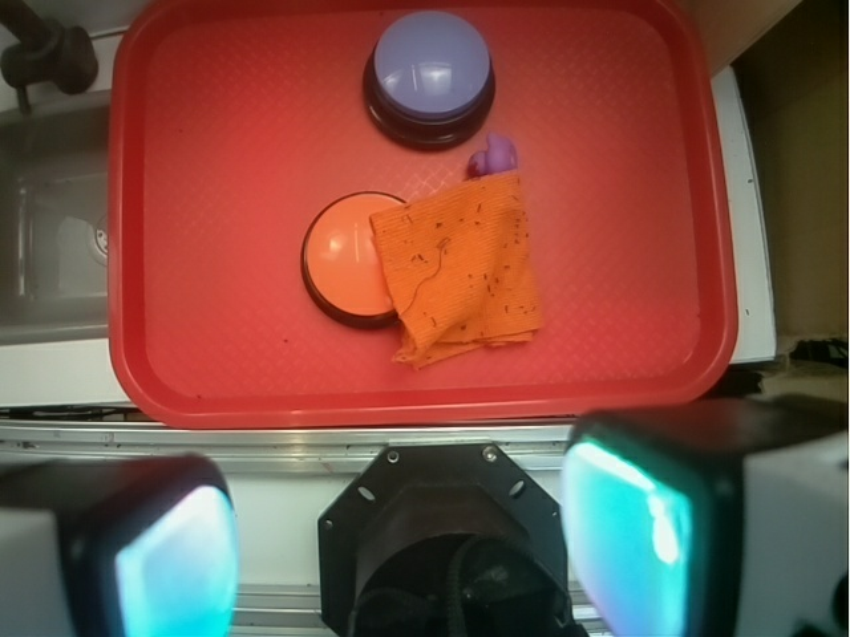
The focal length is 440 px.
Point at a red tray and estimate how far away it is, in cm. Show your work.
Position in the image: (160, 198)
Edges: (110, 214), (727, 214)
Apparent size = 727 - 110 = 617 px
Actual size ≈ 41.0 cm
Depth = focal length * actual size / apparent size = 440 * 41.0 / 617 = 29.2 cm
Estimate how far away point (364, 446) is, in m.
0.28
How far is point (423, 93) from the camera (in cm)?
27.1
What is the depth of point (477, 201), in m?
0.25
